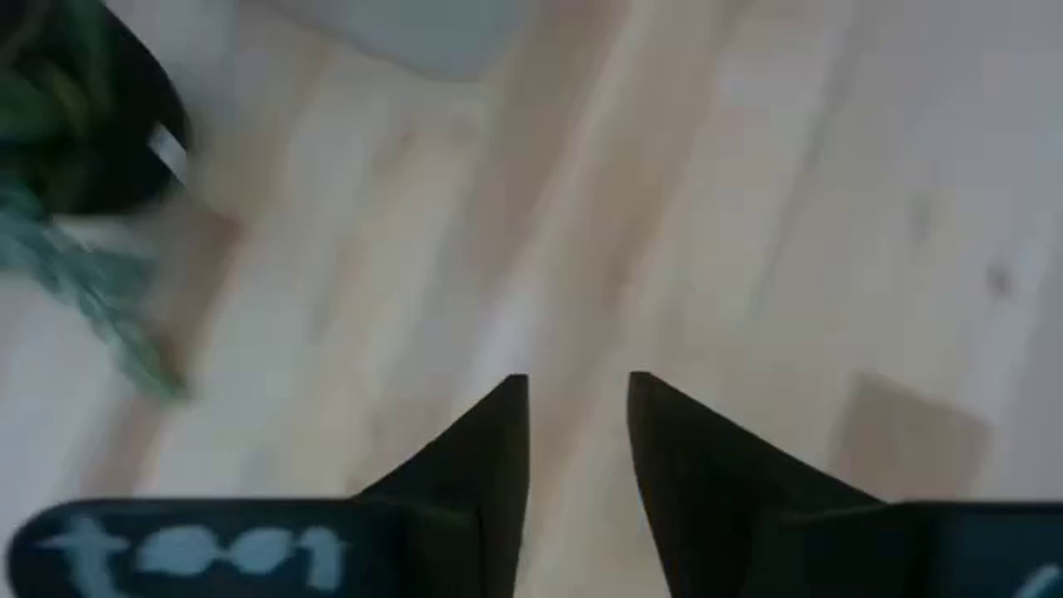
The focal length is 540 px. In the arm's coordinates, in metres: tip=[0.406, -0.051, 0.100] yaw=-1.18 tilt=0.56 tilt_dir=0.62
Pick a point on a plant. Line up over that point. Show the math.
Plant: pixel (57, 107)
Spot straight below the gripper: (599, 402)
Offset right in the picture ~ -0.189 m
Offset up in the picture ~ 0.104 m
Picture right, in the arm's axes = (cos(yaw), sin(yaw)) = (cos(-1.18), sin(-1.18)) = (0.381, -0.925)
Picture up, in the arm's axes = (-sin(yaw), cos(yaw)) = (0.925, 0.381)
Move = offset right * picture right + offset up * picture up = -0.189 * (0.381, -0.925) + 0.104 * (0.925, 0.381) = (0.024, 0.214) m
Target = tip + move = (0.406, -0.051) + (0.024, 0.214) = (0.430, 0.163) m
Length of the move = sqrt(0.024**2 + 0.214**2) = 0.215 m
Lined up before the move (within 0.02 m)? 0.215 >= 0.02, so no
